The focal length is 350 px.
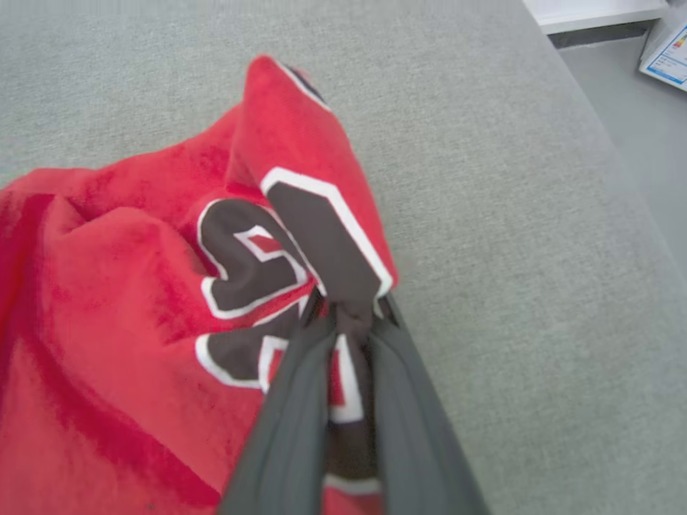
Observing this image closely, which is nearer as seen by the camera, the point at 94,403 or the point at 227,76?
the point at 94,403

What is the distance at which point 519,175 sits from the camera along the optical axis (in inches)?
7.64

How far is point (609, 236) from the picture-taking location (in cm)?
18.4

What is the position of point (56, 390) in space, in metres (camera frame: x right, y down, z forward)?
(-0.133, 0.062, 0.157)

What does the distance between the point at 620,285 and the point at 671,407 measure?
6.1 centimetres

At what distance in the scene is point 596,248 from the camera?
0.597ft

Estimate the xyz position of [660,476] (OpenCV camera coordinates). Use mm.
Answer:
(144, 100, 150)

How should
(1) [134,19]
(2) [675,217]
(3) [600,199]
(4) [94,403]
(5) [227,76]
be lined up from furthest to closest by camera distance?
(2) [675,217]
(1) [134,19]
(5) [227,76]
(3) [600,199]
(4) [94,403]

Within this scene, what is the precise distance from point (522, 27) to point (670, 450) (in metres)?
0.275

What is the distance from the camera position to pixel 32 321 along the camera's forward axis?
167 mm

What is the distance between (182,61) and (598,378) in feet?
0.988

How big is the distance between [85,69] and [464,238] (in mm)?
268

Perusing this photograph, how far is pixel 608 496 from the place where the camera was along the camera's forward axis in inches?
5.86

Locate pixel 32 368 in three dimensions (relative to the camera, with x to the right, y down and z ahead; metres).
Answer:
(-0.147, 0.053, 0.160)

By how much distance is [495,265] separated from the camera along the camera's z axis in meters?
0.178

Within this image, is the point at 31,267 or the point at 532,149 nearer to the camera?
the point at 31,267

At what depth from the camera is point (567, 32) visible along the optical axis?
634mm

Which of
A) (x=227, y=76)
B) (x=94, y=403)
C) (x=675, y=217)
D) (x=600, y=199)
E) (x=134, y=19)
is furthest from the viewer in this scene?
(x=675, y=217)

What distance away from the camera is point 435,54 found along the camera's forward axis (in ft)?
0.740

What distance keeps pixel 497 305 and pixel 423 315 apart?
38 mm

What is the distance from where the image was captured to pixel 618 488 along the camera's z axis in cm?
14.9

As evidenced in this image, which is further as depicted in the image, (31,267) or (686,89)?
(686,89)

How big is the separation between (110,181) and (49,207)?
32 millimetres
